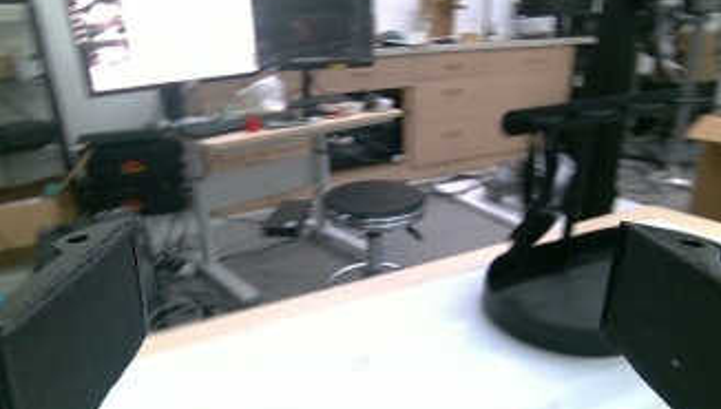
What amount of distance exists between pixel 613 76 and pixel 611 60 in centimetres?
4.4

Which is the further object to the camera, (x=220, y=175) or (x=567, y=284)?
(x=220, y=175)

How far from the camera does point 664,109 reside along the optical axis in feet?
1.732

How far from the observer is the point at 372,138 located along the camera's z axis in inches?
120.17

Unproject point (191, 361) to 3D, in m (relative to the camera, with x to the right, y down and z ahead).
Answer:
(-0.153, 0.142, 0.421)

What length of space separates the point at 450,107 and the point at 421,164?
41.5 centimetres

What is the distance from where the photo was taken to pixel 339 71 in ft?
9.089

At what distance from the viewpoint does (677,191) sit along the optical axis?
9.705 feet

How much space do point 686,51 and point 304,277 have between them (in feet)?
10.011

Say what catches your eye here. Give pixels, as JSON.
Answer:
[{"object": "tray", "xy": [540, 317]}]

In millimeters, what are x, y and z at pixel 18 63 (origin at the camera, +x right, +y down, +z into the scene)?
(-1766, -733, 2353)

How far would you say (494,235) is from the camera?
7.638 feet

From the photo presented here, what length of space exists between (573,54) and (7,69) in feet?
11.683

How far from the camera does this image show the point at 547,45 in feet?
11.162

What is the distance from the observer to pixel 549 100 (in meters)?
3.553

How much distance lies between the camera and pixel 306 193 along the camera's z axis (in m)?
2.818

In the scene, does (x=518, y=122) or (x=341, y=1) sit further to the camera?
(x=341, y=1)

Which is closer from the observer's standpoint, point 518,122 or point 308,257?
point 518,122
